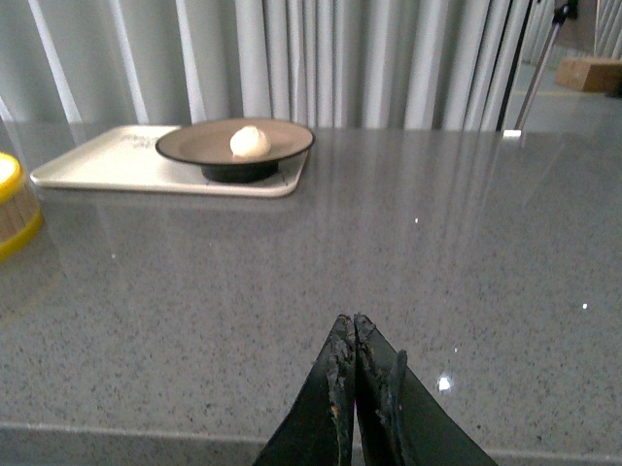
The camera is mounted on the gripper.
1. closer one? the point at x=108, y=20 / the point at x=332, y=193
point at x=332, y=193
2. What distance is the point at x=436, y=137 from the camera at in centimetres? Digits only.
73.4
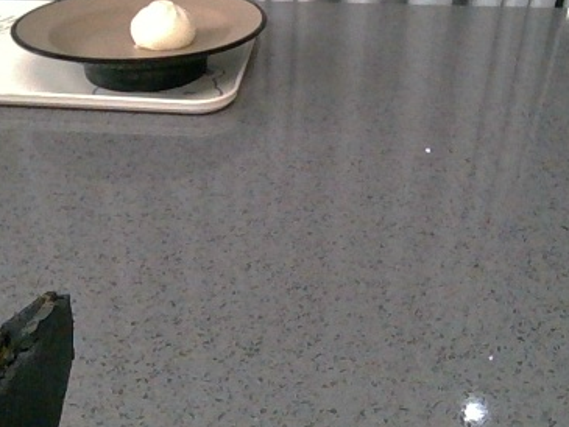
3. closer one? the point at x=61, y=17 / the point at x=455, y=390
point at x=455, y=390
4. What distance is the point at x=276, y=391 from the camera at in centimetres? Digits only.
26.9
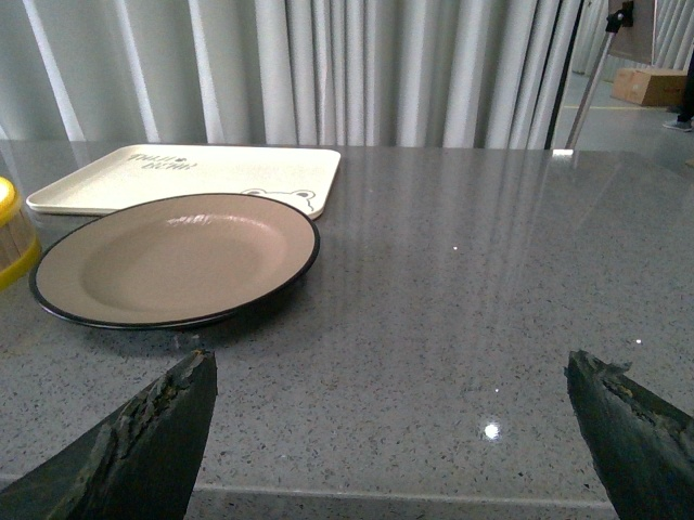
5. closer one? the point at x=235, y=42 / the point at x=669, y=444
point at x=669, y=444
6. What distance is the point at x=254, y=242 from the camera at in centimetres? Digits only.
41.4
